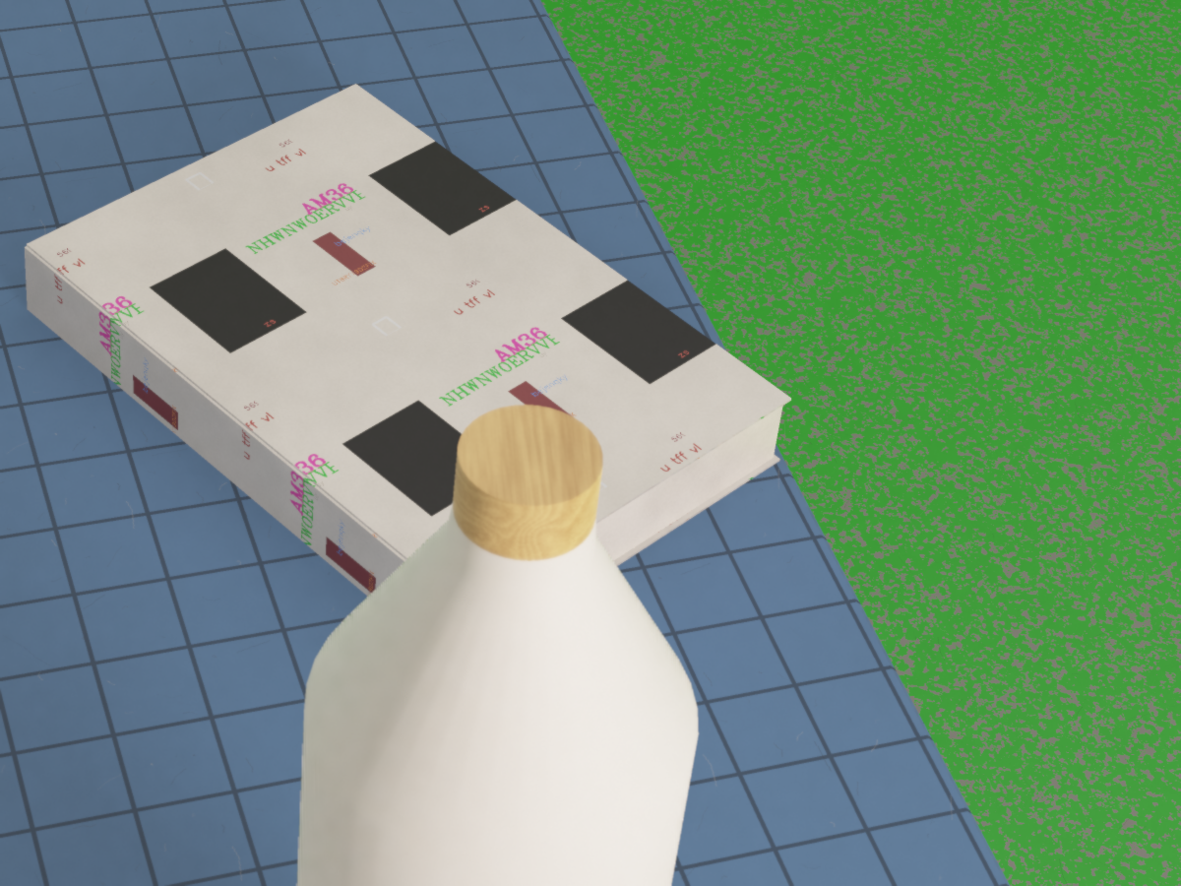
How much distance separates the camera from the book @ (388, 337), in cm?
The book @ (388, 337) sits about 105.7 centimeters away.
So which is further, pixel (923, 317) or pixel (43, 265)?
I'd go with pixel (923, 317).
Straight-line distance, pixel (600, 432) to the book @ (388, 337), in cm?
Straight line: 8.6 centimeters.
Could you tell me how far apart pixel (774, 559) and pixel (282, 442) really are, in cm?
Looks like 17.5 centimeters.
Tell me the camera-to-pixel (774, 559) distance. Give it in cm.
It's roughly 103.8 centimeters from the lens.
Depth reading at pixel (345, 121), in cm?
Around 114.6 centimeters.
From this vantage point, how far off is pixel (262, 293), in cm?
Somewhere near 106.8 centimeters.
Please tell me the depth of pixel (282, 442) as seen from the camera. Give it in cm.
Depth: 101.3 centimeters.
